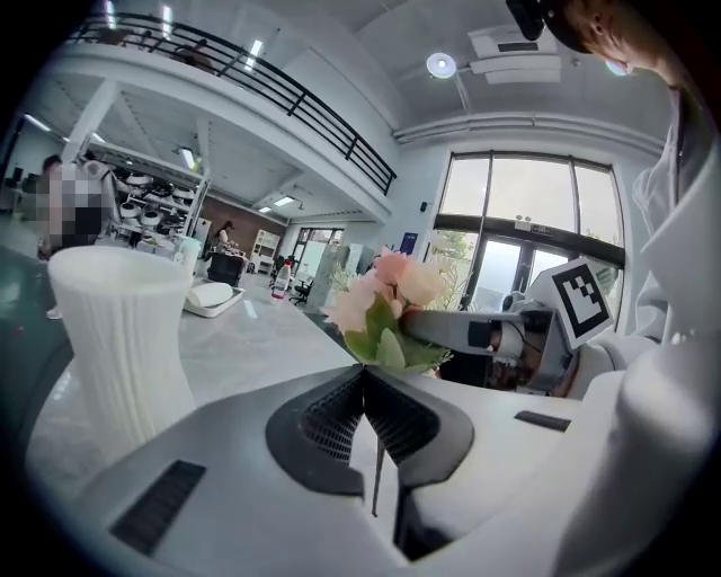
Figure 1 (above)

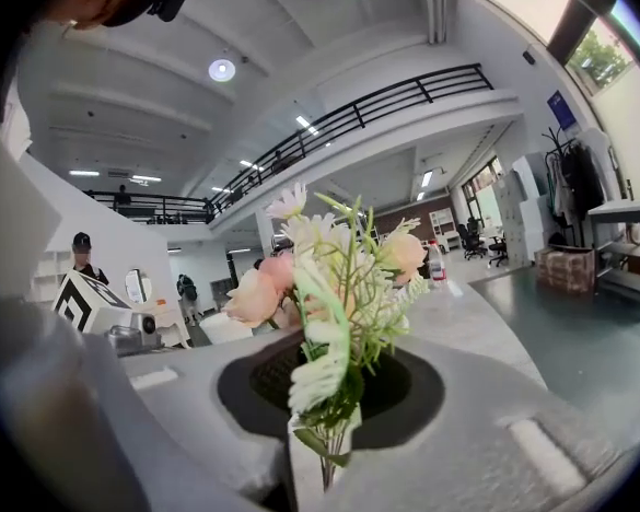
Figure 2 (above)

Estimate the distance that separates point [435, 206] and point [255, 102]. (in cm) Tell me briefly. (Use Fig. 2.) Best guess: 714 centimetres.
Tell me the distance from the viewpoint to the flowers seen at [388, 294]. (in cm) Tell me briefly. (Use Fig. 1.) Somewhere near 16 centimetres.
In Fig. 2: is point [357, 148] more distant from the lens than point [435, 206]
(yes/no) no
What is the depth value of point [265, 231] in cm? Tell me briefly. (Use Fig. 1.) Around 610 centimetres.
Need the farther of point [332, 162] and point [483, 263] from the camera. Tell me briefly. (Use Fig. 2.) Point [483, 263] is further.
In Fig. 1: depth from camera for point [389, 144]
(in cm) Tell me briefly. The camera is 356 centimetres from point [389, 144].
